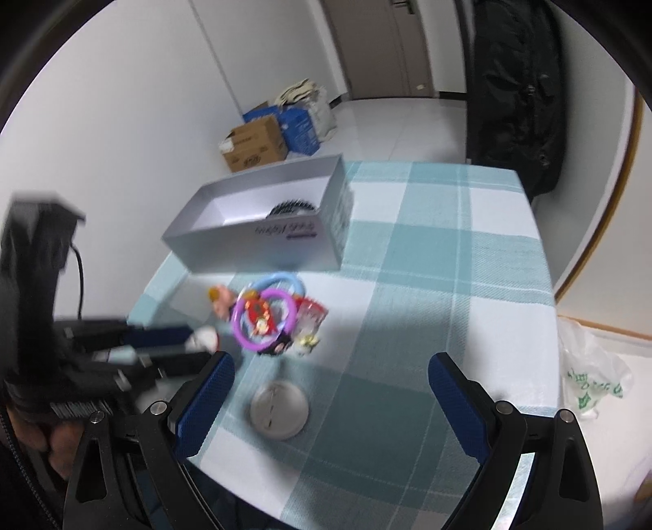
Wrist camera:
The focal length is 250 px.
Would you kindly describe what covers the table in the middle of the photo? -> The table is covered with a teal and white checked cloth.
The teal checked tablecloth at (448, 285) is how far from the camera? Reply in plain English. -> Depth: 17.3 centimetres.
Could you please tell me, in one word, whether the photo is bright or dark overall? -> Bright.
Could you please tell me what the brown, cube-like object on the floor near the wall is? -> It is a cardboard box.
